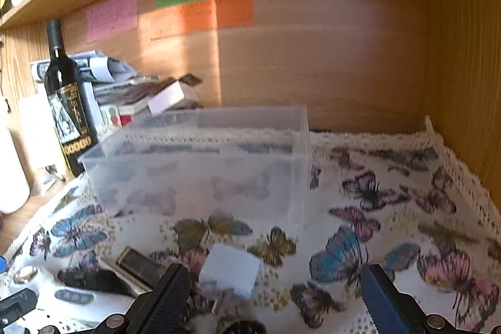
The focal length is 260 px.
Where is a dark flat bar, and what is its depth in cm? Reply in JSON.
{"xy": [141, 264], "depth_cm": 19.3}
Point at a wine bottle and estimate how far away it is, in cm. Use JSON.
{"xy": [67, 99], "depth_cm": 29.1}
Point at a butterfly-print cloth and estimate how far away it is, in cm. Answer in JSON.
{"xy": [408, 218], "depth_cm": 24.9}
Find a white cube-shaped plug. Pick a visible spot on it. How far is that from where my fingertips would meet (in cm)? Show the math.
Where the fingertips would meet: at (277, 274), depth ≈ 12.9 cm
White cube-shaped plug: at (230, 269), depth ≈ 16.5 cm
Forward = object depth - fingertip depth = 16.5 - 12.9 = 3.6 cm
Right of the fingertips ≈ -3.0 cm
Down from the fingertips ≈ 0.7 cm
Straight-line distance = sqrt(forward^2 + right^2 + down^2) = sqrt(3.6^2 + (-3.0)^2 + 0.7^2) = 4.7 cm
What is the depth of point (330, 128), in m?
0.471
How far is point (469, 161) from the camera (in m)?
0.263
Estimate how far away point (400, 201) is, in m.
0.271
